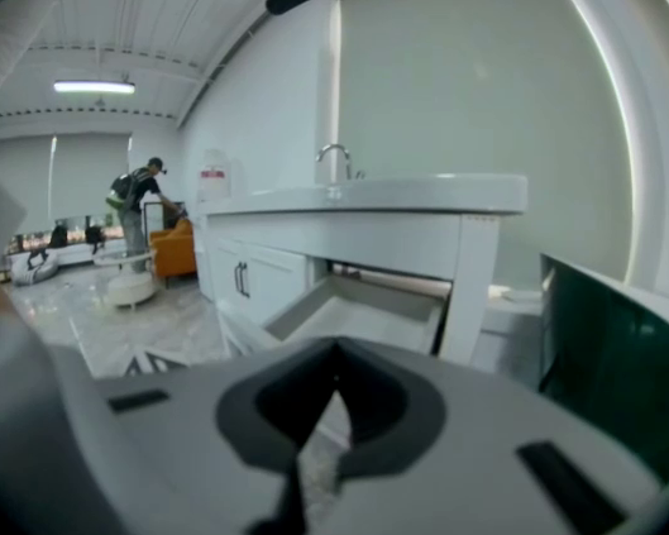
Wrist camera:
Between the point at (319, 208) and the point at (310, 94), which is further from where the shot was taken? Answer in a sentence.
That's the point at (310, 94).
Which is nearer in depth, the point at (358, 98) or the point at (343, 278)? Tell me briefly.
Closer: the point at (343, 278)
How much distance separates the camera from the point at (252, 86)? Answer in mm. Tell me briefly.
About 1120 mm from the camera.
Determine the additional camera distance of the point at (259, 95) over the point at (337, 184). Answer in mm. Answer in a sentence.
The gap is 769 mm.
